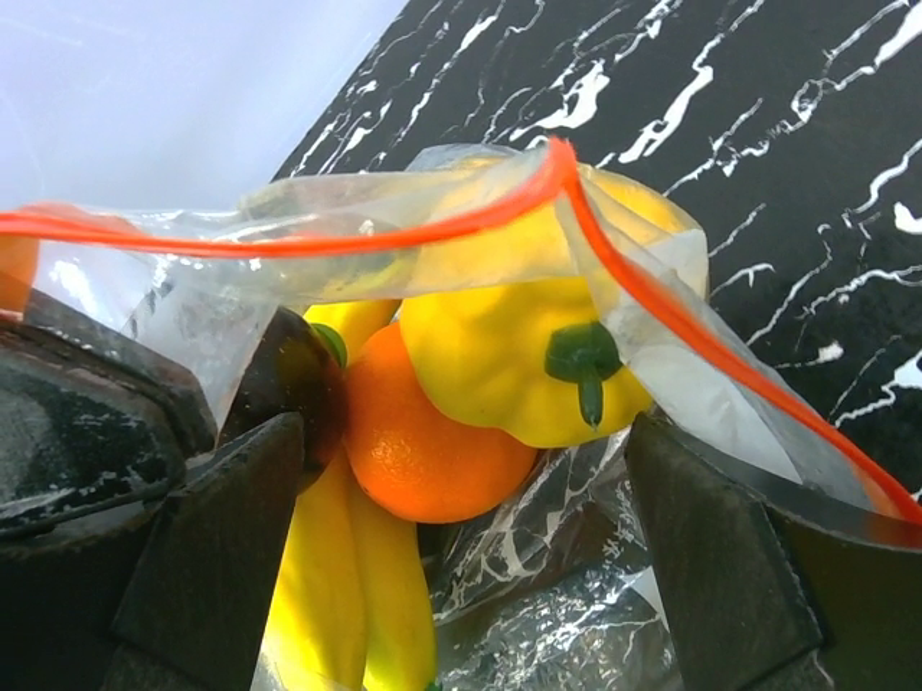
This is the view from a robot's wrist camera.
Query: Looking at the image, is the orange zip strip to the left or to the right of the gripper's fingertips?
Result: Right.
Query: Is the food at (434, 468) supposed to come closer to the camera or go farther from the camera to get to the orange zip strip?
Result: Closer.
Query: vertically in the picture, does the orange zip strip go down or up to reach the food?
Result: Down.
